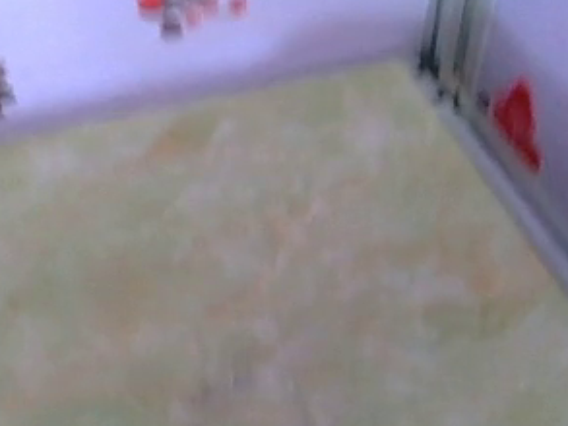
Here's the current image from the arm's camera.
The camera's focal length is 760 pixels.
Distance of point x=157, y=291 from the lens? 384 mm
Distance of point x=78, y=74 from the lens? 478 mm
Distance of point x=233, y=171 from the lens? 443 mm
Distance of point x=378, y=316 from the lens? 374 mm
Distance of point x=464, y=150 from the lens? 455 mm
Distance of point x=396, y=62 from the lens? 514 mm
